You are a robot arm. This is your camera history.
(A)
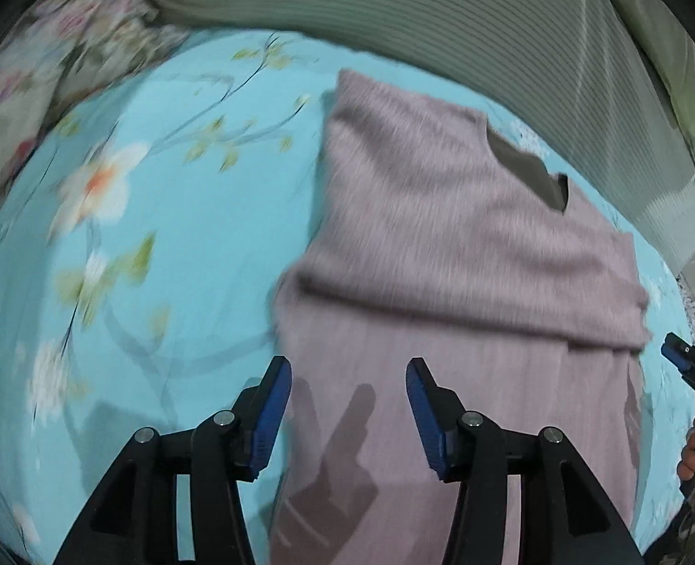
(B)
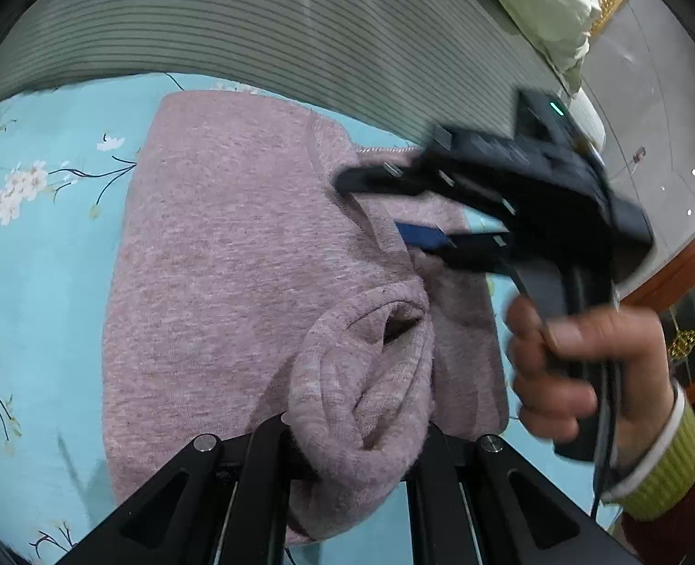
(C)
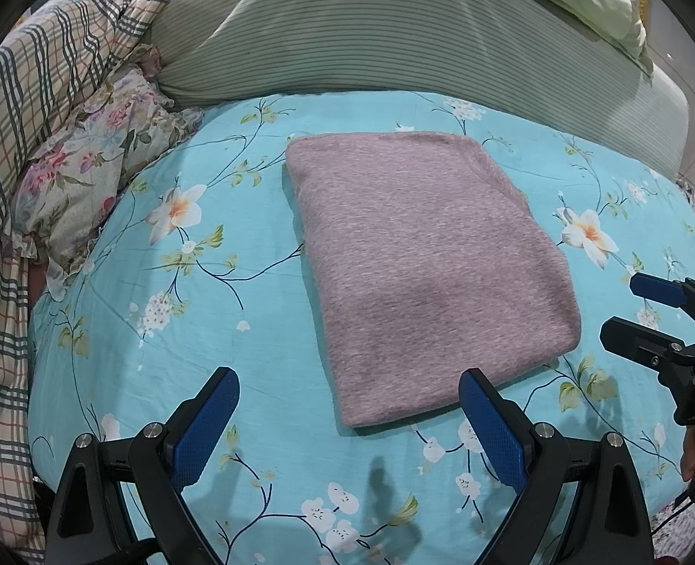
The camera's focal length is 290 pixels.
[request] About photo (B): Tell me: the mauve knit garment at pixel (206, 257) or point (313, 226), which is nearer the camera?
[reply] the mauve knit garment at pixel (206, 257)
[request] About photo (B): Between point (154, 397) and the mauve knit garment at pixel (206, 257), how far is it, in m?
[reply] 0.077 meters
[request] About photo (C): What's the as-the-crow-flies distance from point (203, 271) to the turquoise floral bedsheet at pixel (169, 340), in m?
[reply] 0.083 meters
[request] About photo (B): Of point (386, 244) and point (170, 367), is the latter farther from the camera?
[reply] no
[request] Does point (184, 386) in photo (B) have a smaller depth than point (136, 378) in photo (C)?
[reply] yes
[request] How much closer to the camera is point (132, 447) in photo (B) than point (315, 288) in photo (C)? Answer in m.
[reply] 0.181 meters
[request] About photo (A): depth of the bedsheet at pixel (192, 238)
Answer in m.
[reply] 0.149 meters
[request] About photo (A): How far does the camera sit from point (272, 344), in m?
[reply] 0.140 meters
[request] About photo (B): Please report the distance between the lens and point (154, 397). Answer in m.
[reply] 0.100 meters
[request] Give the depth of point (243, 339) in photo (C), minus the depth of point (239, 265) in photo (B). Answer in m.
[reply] 0.095 meters
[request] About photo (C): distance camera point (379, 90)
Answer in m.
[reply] 0.427 meters
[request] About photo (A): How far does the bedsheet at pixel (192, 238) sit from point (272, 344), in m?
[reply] 0.078 meters
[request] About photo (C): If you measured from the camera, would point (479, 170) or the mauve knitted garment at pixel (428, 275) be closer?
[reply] the mauve knitted garment at pixel (428, 275)
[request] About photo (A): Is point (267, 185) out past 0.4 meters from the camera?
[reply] no
